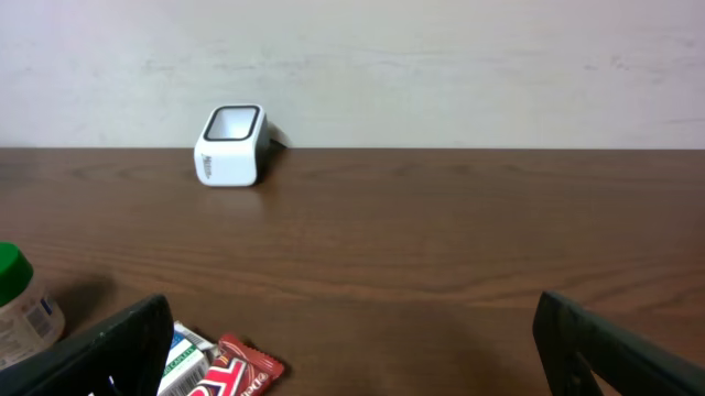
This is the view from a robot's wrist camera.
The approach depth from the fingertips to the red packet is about 3.6 in.
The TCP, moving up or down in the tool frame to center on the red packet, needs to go 5.1 in down.
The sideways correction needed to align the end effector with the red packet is 2.7 in left.
